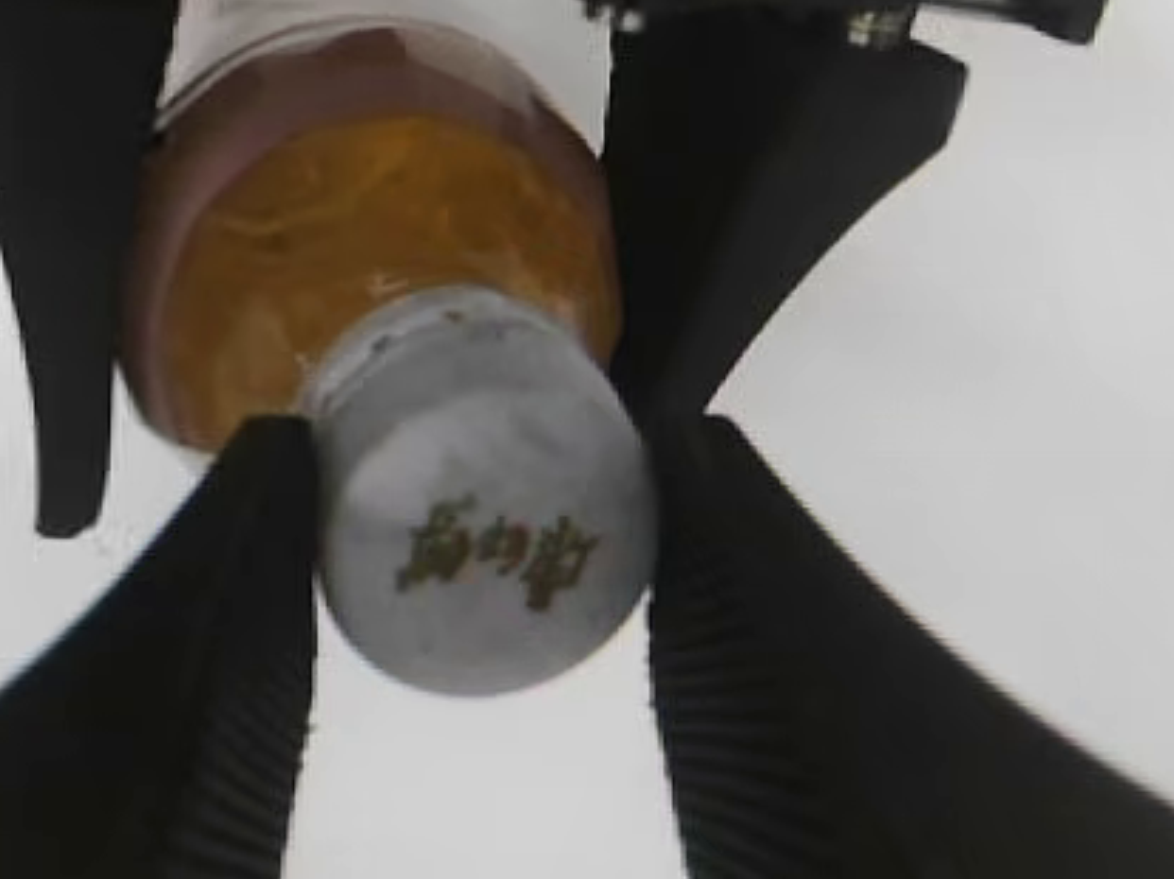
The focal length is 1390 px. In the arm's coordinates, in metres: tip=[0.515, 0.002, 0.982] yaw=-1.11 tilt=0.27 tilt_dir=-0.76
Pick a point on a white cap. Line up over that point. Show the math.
White cap: pixel (480, 523)
Where the gripper would land: (490, 528)
Offset right in the picture ~ -0.004 m
Offset up in the picture ~ 0.008 m
Picture right, in the arm's axes = (cos(yaw), sin(yaw)) = (cos(-1.11), sin(-1.11)) = (0.445, -0.896)
Picture up, in the arm's axes = (-sin(yaw), cos(yaw)) = (0.896, 0.445)
Move = offset right * picture right + offset up * picture up = -0.004 * (0.445, -0.896) + 0.008 * (0.896, 0.445) = (0.005, 0.007) m
Goal = tip + move = (0.515, 0.002) + (0.005, 0.007) = (0.520, 0.009) m
Length of the move = sqrt(0.005**2 + 0.007**2) = 0.009 m
Already lined up (within 0.02 m)? 0.009 < 0.02, so yes
